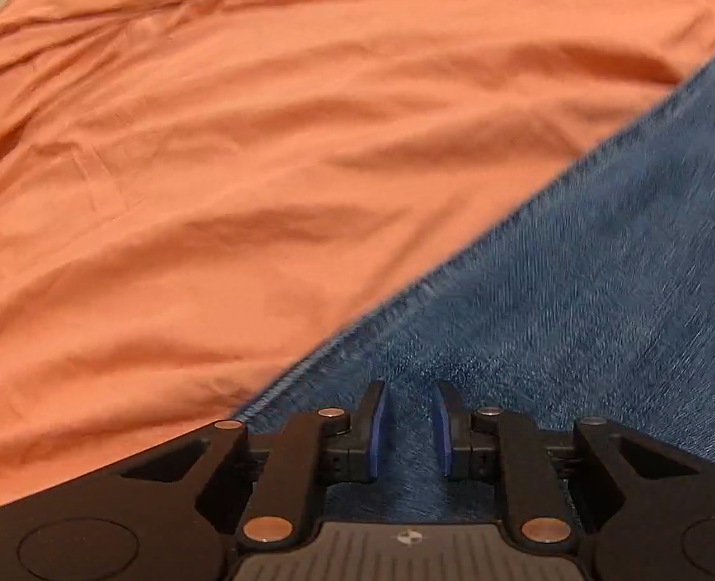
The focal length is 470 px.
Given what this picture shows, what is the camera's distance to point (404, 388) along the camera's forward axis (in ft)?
0.451

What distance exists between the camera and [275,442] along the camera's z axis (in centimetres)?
9.1

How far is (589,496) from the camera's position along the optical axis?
0.247 feet

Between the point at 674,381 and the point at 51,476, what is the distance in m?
0.284

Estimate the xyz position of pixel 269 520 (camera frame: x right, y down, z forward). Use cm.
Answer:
(-1.4, 3.5, 6.4)

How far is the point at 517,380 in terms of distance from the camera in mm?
133

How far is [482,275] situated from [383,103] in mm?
153

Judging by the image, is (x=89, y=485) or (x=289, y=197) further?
(x=289, y=197)

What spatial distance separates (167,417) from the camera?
196 mm

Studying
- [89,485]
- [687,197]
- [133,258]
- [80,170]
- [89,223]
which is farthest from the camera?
[80,170]

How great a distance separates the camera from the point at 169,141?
0.320 metres

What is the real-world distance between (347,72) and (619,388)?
0.263 m

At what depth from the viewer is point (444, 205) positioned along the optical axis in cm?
20.8

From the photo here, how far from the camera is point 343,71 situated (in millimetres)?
296

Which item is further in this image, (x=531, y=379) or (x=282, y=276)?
(x=282, y=276)

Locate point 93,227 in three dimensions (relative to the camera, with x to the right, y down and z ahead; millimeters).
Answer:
(-188, -43, 292)

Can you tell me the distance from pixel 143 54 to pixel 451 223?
1.590 feet

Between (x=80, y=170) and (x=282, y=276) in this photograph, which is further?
(x=80, y=170)

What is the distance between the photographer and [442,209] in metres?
0.207

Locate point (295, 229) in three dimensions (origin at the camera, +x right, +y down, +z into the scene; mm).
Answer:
(-30, -30, 226)

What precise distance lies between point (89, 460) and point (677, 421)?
0.824 ft

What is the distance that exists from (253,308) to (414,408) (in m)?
0.102

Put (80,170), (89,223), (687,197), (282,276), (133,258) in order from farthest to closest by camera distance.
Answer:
1. (80,170)
2. (89,223)
3. (133,258)
4. (282,276)
5. (687,197)
